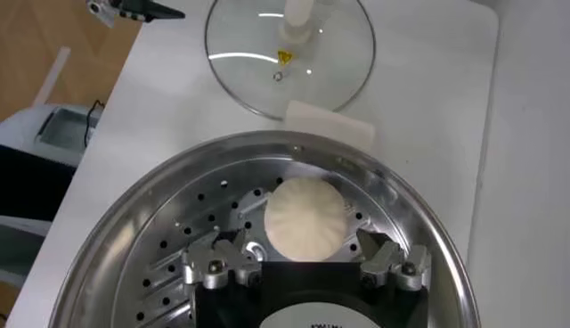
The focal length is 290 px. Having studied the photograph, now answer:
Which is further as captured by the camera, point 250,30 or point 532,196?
point 250,30

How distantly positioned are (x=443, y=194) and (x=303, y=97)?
274 millimetres

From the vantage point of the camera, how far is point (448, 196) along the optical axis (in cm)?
46.5

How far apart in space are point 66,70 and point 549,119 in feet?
5.17

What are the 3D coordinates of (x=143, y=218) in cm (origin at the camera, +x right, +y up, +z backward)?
(-12.8, -4.7, -25.7)

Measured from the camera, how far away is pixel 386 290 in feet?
0.47

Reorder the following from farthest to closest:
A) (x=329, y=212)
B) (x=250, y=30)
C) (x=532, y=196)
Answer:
(x=250, y=30), (x=532, y=196), (x=329, y=212)

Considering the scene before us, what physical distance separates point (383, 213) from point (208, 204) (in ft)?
0.56

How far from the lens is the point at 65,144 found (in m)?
0.98

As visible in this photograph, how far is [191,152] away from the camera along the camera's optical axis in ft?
0.71

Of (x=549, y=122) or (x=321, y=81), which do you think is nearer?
(x=549, y=122)

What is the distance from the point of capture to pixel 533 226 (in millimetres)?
357

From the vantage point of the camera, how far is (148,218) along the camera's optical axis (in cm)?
26.3

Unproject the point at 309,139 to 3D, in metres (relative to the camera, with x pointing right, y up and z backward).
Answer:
(0.016, 0.020, -0.225)

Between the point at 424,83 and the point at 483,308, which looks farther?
the point at 424,83

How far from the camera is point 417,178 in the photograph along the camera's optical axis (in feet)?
1.53

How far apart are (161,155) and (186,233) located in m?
0.21

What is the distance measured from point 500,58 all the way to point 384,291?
547 millimetres

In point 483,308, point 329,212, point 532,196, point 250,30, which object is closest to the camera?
point 329,212

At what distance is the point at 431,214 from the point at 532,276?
237mm

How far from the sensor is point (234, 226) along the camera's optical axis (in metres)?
0.28

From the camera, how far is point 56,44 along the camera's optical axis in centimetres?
124.9

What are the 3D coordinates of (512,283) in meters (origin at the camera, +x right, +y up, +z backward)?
(0.285, -0.150, -0.367)
